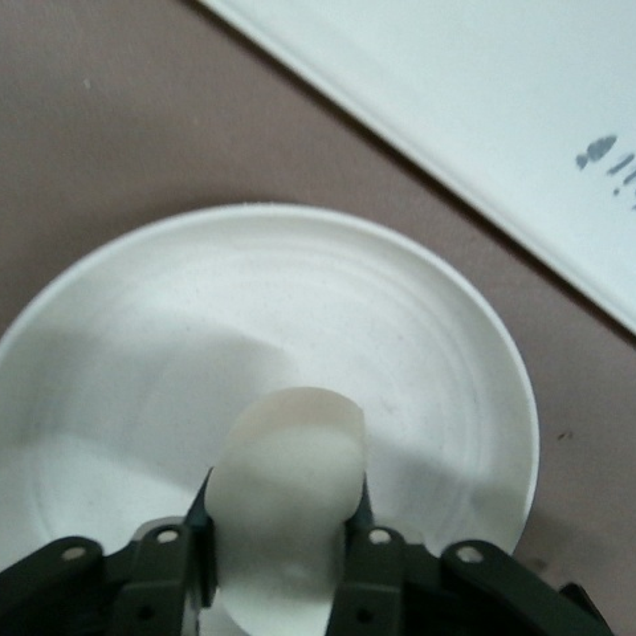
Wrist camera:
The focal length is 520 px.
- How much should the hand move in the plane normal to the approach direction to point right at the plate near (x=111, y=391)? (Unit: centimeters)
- 6.1 cm to the left / 3.8 cm up.
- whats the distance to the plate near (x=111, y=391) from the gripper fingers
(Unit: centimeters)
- 7.3 cm.
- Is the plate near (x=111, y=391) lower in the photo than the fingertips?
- No.
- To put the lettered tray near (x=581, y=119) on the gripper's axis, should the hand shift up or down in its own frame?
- Up.
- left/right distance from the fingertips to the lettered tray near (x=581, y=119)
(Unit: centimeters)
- 10.2 cm to the right.
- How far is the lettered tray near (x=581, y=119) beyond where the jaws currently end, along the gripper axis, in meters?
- 0.025 m.
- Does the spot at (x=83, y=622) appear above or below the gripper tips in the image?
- Below.
